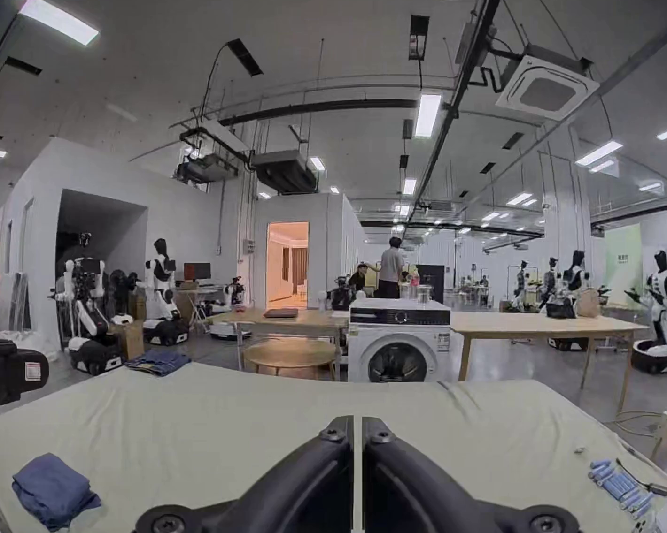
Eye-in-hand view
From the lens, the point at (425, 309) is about 1.42 m away.
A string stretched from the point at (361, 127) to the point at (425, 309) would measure 7.01 m.
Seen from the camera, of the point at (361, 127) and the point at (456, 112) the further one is the point at (361, 127).
